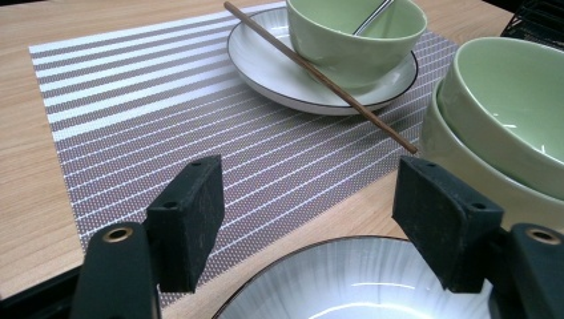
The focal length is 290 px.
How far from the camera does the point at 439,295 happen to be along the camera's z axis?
142 mm

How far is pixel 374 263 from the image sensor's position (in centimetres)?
14.5

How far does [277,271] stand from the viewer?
0.428 feet

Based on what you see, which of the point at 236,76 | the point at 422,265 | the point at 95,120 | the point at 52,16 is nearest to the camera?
the point at 422,265

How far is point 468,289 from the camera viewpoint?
0.073 metres

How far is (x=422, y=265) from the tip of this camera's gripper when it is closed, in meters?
0.082

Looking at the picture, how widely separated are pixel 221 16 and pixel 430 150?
12.16 inches

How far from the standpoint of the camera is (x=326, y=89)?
275mm

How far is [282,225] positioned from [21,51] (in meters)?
0.311

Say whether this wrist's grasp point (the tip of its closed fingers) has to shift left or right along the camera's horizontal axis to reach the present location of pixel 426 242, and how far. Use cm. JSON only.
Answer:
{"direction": "right", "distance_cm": 3.2}

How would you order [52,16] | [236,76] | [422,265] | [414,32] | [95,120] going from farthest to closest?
[52,16]
[236,76]
[414,32]
[95,120]
[422,265]

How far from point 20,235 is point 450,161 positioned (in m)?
0.256

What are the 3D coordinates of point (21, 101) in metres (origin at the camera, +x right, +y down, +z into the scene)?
(-0.215, -0.048, 0.237)

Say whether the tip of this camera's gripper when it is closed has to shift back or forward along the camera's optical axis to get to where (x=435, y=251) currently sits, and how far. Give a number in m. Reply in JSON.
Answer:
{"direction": "back", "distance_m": 0.033}

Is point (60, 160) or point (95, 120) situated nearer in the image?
point (60, 160)

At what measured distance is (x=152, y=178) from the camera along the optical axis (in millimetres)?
201

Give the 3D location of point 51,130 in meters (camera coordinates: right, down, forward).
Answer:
(-0.177, -0.022, 0.220)

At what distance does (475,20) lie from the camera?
441 mm

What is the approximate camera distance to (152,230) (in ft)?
0.226

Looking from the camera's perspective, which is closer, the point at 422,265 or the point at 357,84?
the point at 422,265

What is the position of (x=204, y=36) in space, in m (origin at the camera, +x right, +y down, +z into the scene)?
(-0.090, -0.143, 0.333)

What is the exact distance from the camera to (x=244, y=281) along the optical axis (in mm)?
163

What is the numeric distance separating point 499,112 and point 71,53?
15.43 inches

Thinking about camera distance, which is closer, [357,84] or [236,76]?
[357,84]

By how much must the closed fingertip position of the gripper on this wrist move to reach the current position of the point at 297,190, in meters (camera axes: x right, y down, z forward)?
(0.001, 0.015, 0.094)

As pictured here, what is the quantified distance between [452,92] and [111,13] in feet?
1.256

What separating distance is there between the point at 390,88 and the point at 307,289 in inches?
7.94
